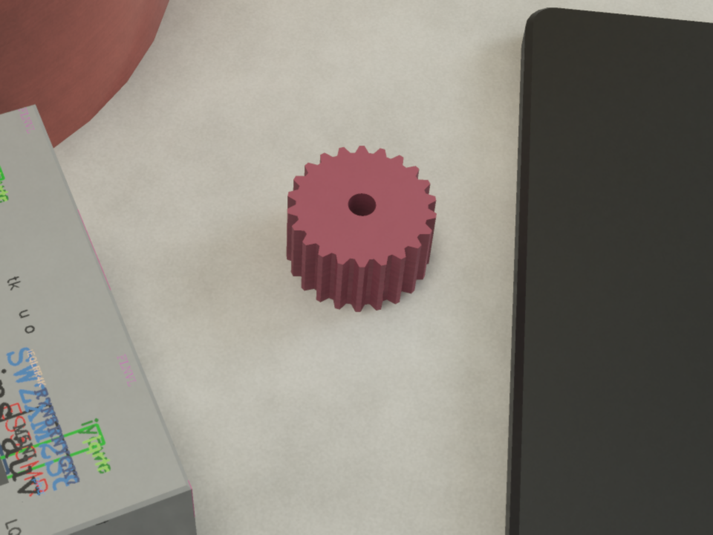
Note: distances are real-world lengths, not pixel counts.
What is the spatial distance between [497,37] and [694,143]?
6.9 cm

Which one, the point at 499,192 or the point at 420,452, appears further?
the point at 499,192

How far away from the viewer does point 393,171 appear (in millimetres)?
378

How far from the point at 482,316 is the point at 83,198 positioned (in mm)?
110

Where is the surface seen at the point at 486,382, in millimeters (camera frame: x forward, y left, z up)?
(368, -32, -29)

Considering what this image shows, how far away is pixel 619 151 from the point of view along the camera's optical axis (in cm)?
39.6

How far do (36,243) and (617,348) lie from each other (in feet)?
0.47

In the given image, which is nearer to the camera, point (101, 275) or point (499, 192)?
point (101, 275)

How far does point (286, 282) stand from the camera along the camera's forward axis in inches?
15.04

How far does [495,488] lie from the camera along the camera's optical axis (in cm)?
35.2

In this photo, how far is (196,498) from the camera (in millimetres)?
347

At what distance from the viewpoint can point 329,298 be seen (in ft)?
1.25

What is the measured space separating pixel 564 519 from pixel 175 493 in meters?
0.10

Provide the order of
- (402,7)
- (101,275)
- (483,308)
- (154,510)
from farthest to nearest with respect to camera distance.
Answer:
(402,7) > (483,308) > (101,275) > (154,510)

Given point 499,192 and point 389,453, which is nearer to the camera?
point 389,453

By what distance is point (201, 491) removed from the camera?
34.8 cm

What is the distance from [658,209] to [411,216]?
0.219 feet

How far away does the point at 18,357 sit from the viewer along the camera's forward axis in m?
0.29

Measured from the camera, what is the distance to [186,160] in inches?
15.84

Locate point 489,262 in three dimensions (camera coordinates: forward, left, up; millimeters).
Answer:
(388, -35, 1)

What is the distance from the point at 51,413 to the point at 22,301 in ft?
0.09

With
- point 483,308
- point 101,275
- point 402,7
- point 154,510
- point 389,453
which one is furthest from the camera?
point 402,7

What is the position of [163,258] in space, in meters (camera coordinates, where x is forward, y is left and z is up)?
(0.384, 0.050, 0.002)
